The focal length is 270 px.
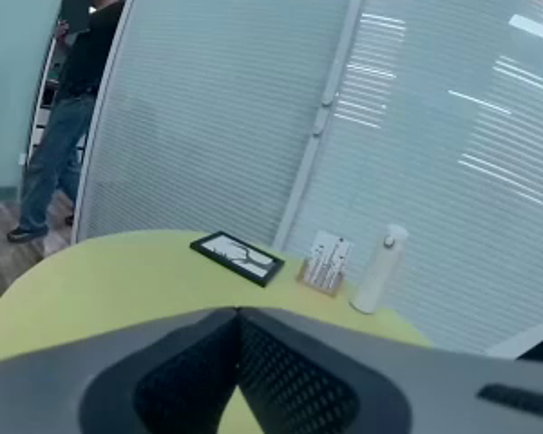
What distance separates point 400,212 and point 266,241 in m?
0.434

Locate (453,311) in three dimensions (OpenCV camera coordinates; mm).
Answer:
(554, 298, 765)

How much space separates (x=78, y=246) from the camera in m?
0.452

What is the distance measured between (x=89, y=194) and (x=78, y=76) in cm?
69.1

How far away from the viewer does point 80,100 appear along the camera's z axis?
1.205m

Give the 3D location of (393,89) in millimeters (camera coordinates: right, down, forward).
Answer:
(372, -366, 731)

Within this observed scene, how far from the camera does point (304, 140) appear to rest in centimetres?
84.4

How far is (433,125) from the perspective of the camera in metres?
0.714

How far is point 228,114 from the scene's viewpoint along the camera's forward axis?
3.008ft

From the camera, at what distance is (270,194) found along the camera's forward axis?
2.984 ft

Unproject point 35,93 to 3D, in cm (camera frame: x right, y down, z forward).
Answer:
(-169.4, -85.9, 139.0)

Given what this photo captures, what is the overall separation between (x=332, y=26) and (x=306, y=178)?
50.7 centimetres

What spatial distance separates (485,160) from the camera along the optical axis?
68.0cm

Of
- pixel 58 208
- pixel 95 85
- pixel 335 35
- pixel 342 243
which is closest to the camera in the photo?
pixel 342 243

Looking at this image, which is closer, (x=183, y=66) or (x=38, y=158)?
(x=183, y=66)

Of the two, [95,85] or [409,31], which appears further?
[95,85]

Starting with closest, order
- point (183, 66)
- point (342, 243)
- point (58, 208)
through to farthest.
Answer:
point (342, 243) → point (183, 66) → point (58, 208)

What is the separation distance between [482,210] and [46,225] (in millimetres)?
2164

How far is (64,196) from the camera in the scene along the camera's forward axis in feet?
6.613

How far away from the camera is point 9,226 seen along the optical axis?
1.320m

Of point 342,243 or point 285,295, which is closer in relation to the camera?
point 285,295

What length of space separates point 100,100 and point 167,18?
543 mm

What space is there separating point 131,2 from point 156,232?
1236 mm
